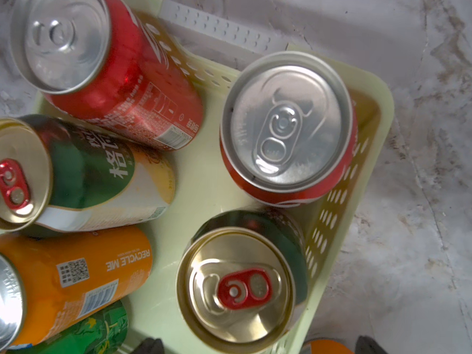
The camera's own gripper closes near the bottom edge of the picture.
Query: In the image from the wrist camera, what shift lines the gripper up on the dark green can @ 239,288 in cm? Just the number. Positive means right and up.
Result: -0.9, +1.0
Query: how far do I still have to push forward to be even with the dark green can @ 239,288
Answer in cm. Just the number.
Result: 2.0
